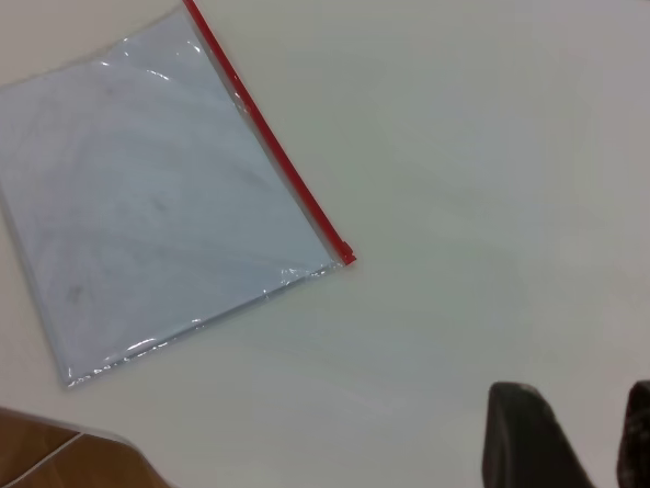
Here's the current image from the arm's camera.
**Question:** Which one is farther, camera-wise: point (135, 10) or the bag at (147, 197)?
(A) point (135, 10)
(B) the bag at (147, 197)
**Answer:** A

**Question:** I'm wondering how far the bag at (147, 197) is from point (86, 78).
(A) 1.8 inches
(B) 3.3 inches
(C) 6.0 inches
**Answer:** C

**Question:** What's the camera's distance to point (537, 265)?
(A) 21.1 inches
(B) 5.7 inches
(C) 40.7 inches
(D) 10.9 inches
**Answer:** A

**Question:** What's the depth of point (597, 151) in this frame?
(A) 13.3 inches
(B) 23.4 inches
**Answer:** B

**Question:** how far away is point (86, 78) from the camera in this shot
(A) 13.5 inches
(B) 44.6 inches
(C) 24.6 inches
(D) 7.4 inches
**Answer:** C

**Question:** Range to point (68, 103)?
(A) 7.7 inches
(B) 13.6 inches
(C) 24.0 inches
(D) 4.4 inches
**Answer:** C

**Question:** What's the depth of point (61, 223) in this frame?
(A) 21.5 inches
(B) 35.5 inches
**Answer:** A

